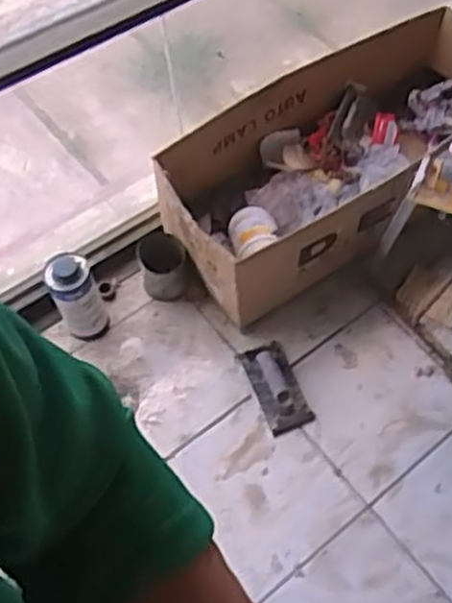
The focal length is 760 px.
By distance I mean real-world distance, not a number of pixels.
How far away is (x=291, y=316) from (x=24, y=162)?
144.8 cm

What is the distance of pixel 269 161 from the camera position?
1671mm

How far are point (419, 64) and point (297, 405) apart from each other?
84.3 cm

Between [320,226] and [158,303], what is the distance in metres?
0.410

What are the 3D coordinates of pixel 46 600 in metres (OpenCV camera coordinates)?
(-0.085, 0.144, 0.399)

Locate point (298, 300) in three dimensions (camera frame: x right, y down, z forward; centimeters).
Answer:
(16.1, -0.6, 164.9)

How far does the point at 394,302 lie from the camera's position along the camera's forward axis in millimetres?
1611

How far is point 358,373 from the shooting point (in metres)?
1.541

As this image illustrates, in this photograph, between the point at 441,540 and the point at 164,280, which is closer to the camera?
the point at 441,540

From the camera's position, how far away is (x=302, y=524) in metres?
1.379

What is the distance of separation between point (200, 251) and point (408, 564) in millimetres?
665

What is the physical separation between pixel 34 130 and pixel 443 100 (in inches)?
64.19

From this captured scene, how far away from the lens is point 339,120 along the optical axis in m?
1.717

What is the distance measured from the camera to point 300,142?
170.4cm

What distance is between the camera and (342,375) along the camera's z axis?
5.055 feet

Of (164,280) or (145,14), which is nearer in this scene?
(145,14)

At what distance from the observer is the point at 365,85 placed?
1.727 m

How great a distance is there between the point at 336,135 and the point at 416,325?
0.469 m

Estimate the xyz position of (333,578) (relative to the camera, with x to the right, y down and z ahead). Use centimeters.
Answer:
(18.6, 46.3, 132.3)

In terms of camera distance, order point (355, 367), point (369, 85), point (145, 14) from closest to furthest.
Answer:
point (145, 14)
point (355, 367)
point (369, 85)

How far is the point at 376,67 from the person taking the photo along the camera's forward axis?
1724 millimetres

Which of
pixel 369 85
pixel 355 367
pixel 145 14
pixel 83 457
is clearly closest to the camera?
pixel 83 457

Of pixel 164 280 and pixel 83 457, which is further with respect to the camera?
pixel 164 280
